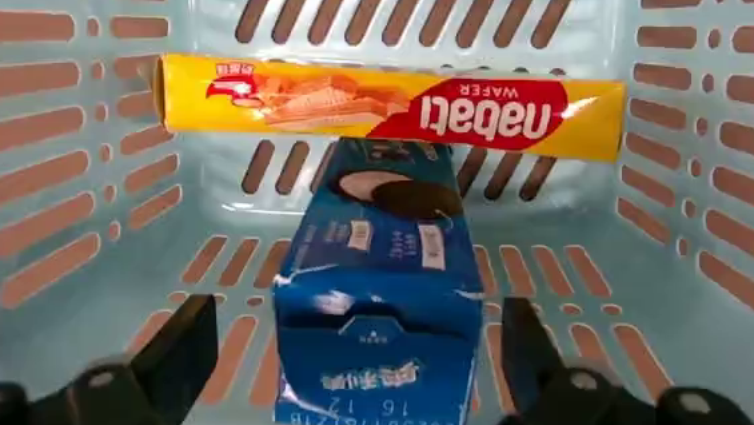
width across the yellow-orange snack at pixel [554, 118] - 0.027 meters
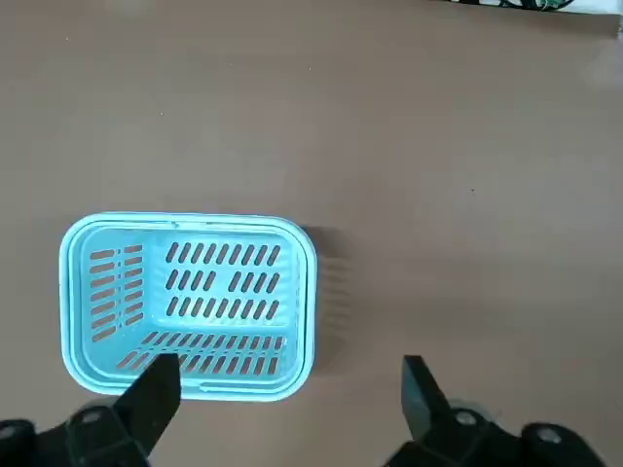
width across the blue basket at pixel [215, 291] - 0.321 meters
